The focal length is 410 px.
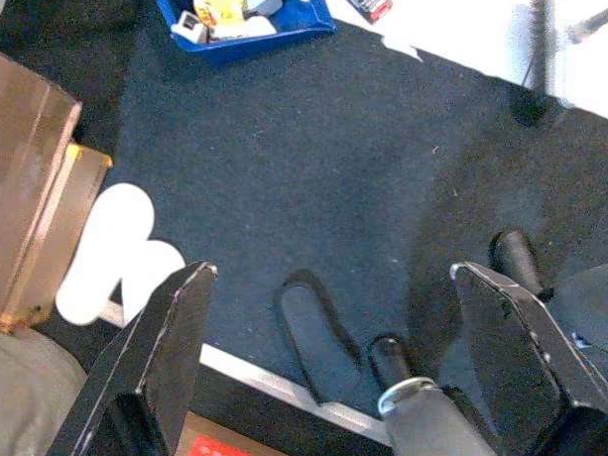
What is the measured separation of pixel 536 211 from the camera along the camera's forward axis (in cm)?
67.4

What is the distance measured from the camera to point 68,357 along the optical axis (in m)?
0.674

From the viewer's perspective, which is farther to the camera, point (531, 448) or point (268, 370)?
point (268, 370)

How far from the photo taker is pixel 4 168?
1.720 feet

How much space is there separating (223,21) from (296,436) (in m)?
0.686

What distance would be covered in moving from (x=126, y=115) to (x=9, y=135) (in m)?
0.219

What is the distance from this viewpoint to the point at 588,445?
65mm

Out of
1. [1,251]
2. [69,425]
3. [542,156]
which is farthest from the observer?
[542,156]

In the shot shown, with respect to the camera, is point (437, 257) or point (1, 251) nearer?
point (1, 251)

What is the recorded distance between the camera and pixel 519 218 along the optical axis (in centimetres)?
67.5

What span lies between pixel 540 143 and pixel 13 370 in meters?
0.882

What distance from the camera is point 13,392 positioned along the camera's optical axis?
0.537m

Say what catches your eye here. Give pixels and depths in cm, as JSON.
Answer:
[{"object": "dark mat", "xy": [315, 186], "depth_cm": 69.0}]

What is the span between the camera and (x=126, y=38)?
2.356 ft

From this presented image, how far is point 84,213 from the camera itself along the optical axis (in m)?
0.687

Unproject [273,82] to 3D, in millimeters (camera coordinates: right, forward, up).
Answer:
(-54, 700, 254)

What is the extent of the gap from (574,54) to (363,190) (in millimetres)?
433

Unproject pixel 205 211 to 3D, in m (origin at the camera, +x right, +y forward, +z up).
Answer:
(-0.169, 0.699, 0.029)
